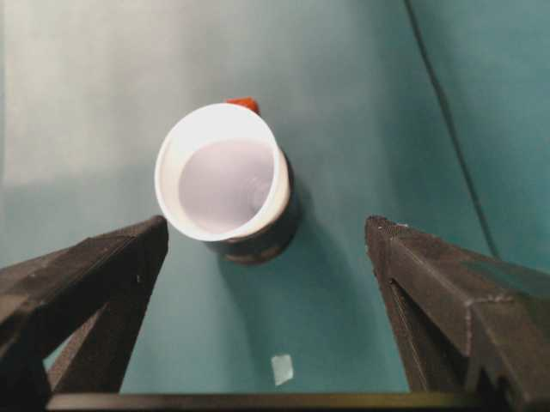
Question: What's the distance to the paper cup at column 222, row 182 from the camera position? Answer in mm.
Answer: Roughly 357 millimetres from the viewpoint.

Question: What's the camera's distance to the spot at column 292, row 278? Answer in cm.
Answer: That's 36.4 centimetres.

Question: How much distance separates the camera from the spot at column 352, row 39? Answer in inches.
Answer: About 16.8 inches.

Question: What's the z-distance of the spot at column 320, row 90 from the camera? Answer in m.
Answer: About 0.414 metres from the camera.

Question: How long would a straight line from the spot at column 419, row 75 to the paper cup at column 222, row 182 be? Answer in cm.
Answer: ~17.7 centimetres

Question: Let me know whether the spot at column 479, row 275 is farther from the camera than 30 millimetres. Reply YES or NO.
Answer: YES

